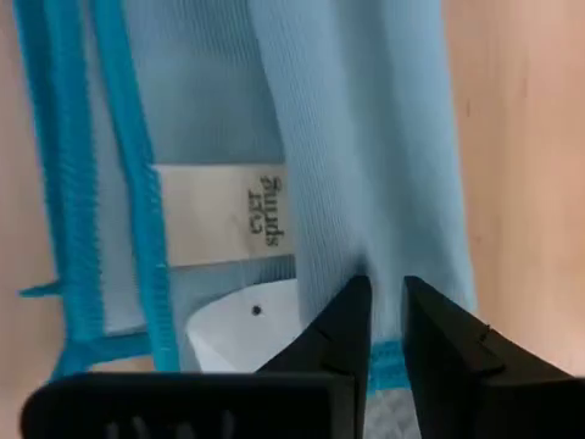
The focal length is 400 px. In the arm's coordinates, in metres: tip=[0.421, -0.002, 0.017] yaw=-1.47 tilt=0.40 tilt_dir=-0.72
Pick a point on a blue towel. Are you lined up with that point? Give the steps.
Blue towel: pixel (365, 249)
Spot straight below the gripper: (361, 276)
Error right in the picture ≈ -0.004 m
Error up in the picture ≈ 0.011 m
Picture right, in the arm's axes = (cos(yaw), sin(yaw)) = (cos(-1.47), sin(-1.47)) = (0.101, -0.995)
Picture up, in the arm's axes = (-sin(yaw), cos(yaw)) = (0.995, 0.101)
Move = error right × picture right + error up × picture up = -0.004 × (0.101, -0.995) + 0.011 × (0.995, 0.101) = (0.011, 0.005) m
Target = tip + move = (0.421, -0.002) + (0.011, 0.005) = (0.432, 0.003) m
Distance to move = √(0.011² + 0.005²) = 0.012 m
Lined up (within 0.02 m)? 0.012 < 0.02, so yes
